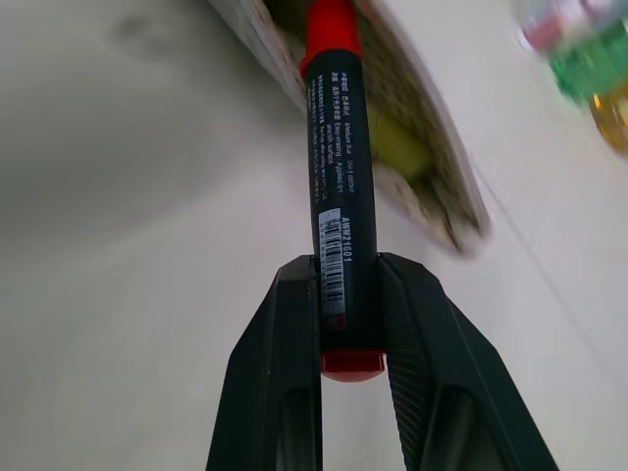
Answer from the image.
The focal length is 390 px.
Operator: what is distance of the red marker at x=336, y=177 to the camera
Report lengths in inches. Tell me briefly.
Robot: Estimated at 4 inches.
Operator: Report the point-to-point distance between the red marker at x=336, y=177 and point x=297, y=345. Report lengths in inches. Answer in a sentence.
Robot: My estimate is 2 inches.
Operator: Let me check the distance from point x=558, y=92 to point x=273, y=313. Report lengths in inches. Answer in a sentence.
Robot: The distance is about 20 inches.
